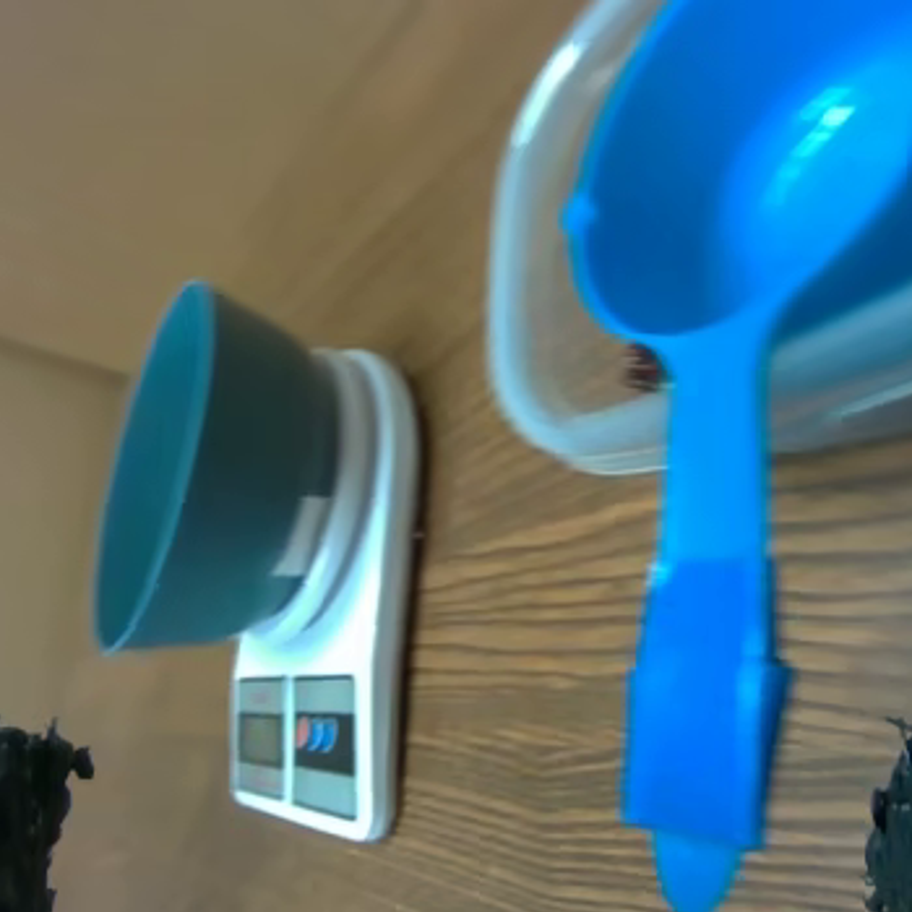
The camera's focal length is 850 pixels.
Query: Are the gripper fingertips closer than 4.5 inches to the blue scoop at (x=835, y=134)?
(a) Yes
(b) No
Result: b
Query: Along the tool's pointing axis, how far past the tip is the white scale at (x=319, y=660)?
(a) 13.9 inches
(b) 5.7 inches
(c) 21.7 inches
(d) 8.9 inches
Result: d
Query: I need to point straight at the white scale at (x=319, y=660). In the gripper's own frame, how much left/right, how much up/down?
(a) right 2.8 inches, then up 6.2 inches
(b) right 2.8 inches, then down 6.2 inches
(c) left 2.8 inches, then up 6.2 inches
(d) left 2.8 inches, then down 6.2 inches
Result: d
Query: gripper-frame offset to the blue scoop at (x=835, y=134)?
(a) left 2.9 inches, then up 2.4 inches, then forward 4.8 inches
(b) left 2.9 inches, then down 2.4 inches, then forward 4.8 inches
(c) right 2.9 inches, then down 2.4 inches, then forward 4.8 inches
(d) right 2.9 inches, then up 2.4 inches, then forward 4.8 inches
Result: d
